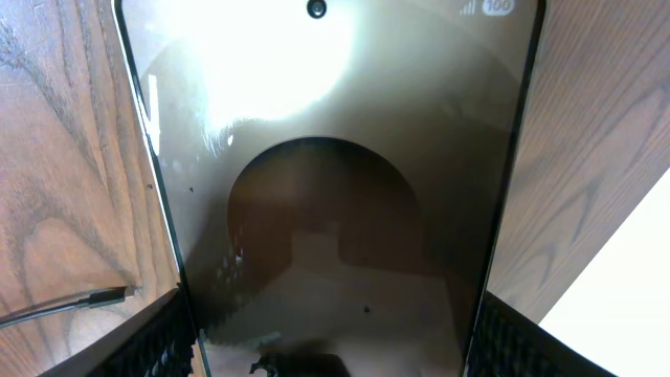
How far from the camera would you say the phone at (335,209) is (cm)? 8 centimeters.
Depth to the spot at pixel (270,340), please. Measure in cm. 9 centimeters.
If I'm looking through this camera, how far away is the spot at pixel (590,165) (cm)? 33 centimeters.
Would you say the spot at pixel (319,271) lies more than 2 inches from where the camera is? Yes.
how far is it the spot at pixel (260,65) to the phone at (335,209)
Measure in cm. 3 centimeters.
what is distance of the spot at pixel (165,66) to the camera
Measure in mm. 65 millimeters.
